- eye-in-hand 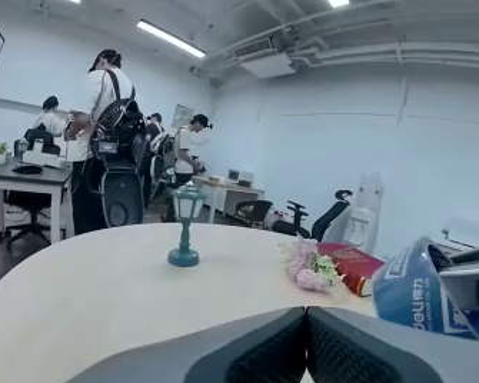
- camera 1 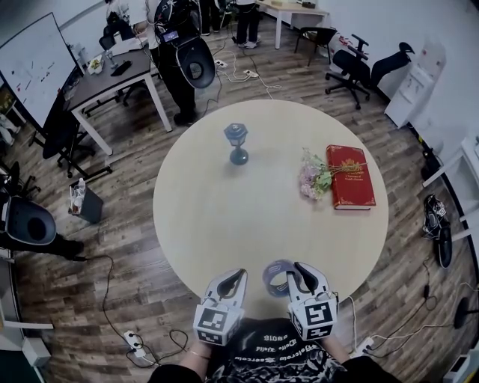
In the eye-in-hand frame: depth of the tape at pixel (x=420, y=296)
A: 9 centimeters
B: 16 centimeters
A
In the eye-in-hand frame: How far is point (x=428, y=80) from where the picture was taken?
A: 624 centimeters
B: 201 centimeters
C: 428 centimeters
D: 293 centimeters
B
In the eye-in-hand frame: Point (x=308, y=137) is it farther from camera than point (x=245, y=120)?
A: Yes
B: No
B
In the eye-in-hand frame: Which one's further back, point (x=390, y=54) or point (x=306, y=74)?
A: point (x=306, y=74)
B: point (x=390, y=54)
A
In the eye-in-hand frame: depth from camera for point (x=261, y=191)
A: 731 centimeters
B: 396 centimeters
B
